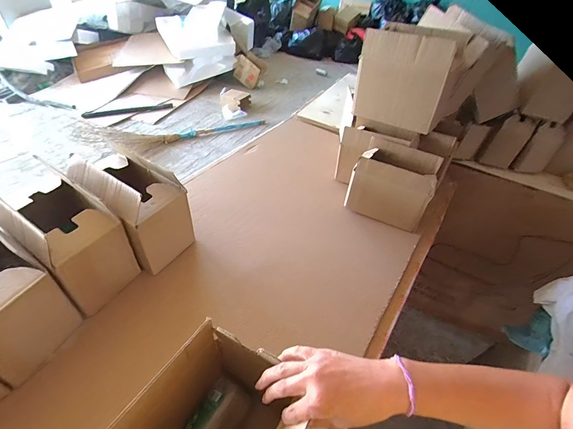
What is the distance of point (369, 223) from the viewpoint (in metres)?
0.859

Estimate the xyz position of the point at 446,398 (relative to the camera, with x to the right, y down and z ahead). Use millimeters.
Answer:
(158, 182, 298)

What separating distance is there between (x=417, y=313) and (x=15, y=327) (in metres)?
1.361

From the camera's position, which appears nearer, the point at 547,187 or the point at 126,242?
the point at 126,242

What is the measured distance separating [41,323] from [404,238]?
2.672ft

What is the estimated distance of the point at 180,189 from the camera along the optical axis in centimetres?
65.4

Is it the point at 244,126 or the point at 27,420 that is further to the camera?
the point at 244,126

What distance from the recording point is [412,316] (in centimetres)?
133.6

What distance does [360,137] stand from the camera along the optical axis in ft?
2.769

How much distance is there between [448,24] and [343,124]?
441mm

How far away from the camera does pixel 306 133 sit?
4.025 feet

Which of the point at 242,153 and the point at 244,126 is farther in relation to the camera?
the point at 244,126

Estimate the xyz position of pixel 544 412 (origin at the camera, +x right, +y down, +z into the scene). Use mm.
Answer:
(252, 193, 295)

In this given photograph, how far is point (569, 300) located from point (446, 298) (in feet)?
2.170

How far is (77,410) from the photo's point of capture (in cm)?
54.2

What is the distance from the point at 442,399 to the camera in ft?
0.980

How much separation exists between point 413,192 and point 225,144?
79.92 inches

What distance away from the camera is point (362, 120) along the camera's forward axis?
2.984 ft

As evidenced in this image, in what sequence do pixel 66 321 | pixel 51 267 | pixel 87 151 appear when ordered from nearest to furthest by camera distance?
pixel 51 267 < pixel 66 321 < pixel 87 151

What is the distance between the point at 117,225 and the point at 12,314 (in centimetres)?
19.4

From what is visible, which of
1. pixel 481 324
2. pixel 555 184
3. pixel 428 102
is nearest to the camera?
pixel 428 102

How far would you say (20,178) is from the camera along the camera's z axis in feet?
6.606

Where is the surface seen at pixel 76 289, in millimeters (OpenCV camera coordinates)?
(-380, 136, 543)
